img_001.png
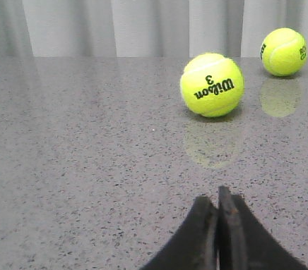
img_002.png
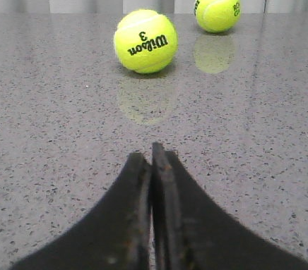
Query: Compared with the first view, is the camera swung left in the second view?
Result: no
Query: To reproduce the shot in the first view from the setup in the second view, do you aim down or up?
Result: up
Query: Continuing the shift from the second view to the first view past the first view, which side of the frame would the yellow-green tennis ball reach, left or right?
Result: right
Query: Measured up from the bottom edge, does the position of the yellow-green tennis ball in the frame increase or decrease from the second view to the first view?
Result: decrease
